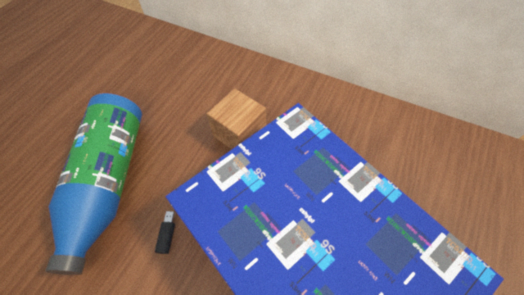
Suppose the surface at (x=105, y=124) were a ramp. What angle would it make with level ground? 21°
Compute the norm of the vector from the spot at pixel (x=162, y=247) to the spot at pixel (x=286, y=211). 14 centimetres
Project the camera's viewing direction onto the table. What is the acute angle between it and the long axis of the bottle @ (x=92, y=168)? 2°
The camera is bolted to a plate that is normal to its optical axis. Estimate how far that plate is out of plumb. 59°
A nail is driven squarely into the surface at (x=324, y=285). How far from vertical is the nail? 0°
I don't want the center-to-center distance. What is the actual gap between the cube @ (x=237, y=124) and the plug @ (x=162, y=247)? 10 centimetres
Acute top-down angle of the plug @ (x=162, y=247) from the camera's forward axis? 6°
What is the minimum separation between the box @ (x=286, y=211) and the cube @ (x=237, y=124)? 3 centimetres
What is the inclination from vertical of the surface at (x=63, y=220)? 65°
